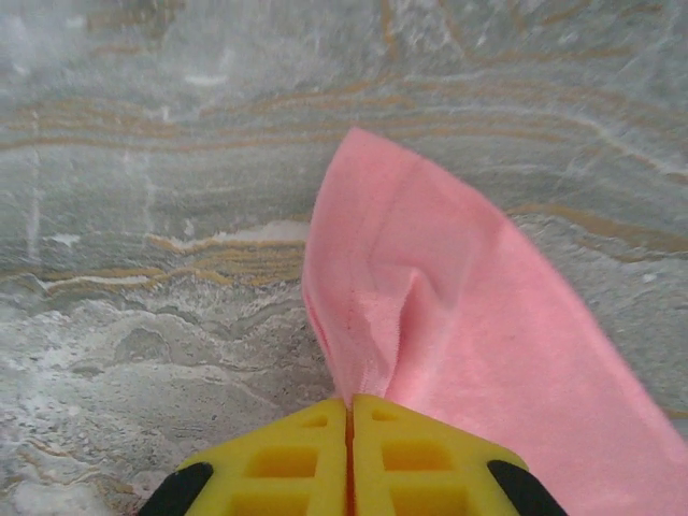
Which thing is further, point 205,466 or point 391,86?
point 391,86

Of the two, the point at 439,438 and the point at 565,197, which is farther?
the point at 565,197

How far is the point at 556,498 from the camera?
5.16 inches

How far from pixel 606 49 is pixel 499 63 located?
0.035 metres

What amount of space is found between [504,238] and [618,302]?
42 mm

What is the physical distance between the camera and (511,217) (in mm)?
135

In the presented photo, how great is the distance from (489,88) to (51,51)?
147 mm

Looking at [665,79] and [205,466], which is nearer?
[205,466]

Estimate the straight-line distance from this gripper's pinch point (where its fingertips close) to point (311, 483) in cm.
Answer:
3.4

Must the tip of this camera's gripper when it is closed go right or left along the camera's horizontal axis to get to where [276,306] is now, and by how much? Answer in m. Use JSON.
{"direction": "left", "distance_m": 0.023}

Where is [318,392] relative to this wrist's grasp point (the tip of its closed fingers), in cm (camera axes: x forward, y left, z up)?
(4.2, 1.0, -0.8)

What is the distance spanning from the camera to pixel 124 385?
137mm

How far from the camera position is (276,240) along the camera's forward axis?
137 millimetres

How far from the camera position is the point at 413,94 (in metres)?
0.137

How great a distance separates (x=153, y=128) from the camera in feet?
0.456

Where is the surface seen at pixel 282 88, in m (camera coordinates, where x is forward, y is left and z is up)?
(0.138, 0.021, 0.056)

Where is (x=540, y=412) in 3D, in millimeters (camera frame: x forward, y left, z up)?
(131, -61, -49)

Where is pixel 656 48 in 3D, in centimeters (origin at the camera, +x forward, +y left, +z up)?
(13.5, -10.1, 6.8)

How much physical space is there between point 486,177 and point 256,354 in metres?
0.094

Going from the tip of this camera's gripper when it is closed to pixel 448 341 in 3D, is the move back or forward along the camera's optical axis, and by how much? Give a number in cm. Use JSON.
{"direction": "forward", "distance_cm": 3.9}

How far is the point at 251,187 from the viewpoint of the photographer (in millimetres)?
137

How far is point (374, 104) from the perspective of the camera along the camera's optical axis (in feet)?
0.449

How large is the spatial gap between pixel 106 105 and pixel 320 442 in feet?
0.431

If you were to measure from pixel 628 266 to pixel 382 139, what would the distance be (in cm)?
8.9

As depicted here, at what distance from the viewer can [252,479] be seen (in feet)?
0.198
